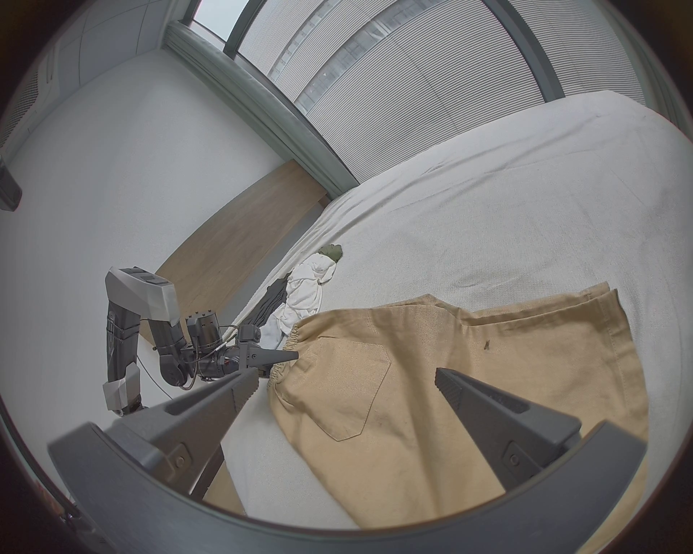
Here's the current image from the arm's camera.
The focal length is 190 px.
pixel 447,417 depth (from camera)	11.5 cm
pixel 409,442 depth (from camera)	13.4 cm
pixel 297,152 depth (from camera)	118.8 cm
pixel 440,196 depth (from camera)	40.3 cm
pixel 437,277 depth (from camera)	25.9 cm
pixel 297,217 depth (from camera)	123.2 cm
